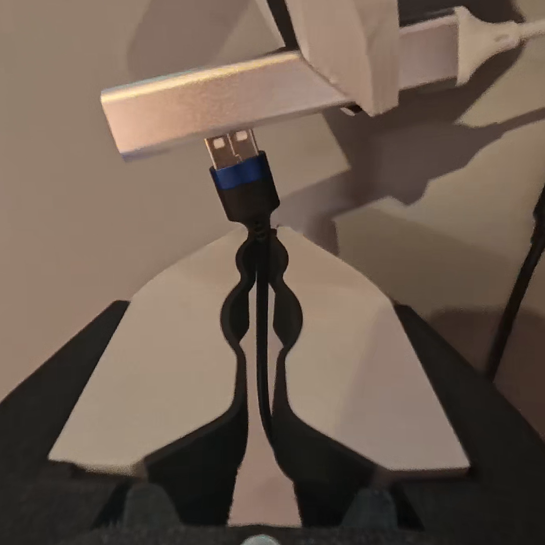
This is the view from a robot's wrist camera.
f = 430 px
Operator: Does the camera see pixel (231, 17) at a greater distance than pixel (328, 41)? Reply YES or NO.
Robot: YES
Operator: please estimate depth for the silver hub at (218, 108)
Measure in inches.
Robot: 4.0
Operator: How much farther into the scene does pixel (409, 9) lie than pixel (351, 30) in inches?
Robot: 2.9
Operator: Estimate the real-world distance between the silver hub at (218, 108) and the grey table at (29, 30). Measure in inches.
Robot: 7.8
